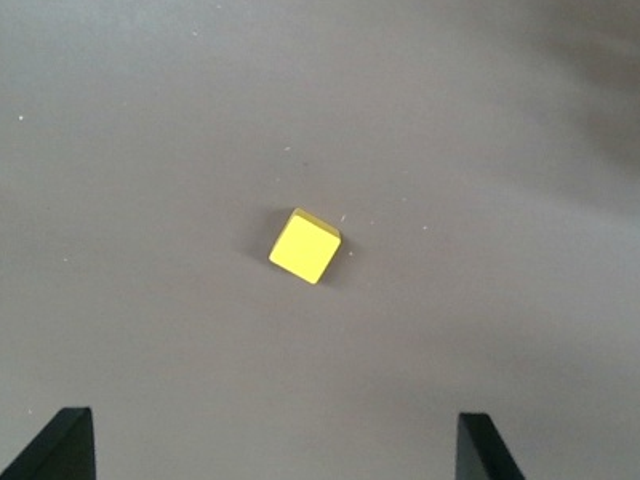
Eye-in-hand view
### 30 centimetres — is the point at (557, 388) closer than that to the camera? True or false?
False

### Range to the point at (356, 58) (cm)?
Approx. 58.2 centimetres

### From the viewpoint of this shot, is the point at (300, 212) under 30 centimetres away? True or false?
False

### I'd like the distance from the camera to the point at (594, 343). I need it in cm.
Approx. 63.2 centimetres

### Which one is deeper in the image, the point at (442, 479) or the point at (47, 447)?
The point at (442, 479)

